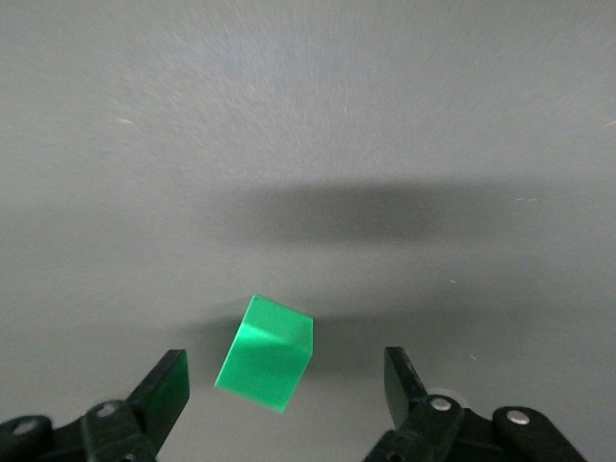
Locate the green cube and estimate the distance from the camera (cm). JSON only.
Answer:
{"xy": [264, 353], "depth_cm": 16.7}

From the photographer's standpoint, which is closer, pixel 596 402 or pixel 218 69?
pixel 218 69

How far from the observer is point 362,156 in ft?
0.584

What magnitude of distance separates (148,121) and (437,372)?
0.196 m

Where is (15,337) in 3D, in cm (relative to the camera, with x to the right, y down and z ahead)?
(-15.9, 5.5, 19.9)

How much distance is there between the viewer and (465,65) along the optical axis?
168 millimetres

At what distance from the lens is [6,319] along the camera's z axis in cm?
19.6

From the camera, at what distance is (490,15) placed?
0.534 ft

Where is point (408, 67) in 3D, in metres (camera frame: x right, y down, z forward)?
(0.044, -0.076, 0.169)

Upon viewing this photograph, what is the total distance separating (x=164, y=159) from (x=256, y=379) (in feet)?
0.370

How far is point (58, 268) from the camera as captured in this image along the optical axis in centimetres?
19.1

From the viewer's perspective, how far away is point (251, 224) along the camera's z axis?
18.6 cm

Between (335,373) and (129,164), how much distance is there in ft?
0.496

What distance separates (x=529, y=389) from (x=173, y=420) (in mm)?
184

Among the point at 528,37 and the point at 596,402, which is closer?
the point at 528,37

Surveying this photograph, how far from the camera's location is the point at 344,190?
18.2 cm

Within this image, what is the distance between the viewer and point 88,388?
0.206 meters
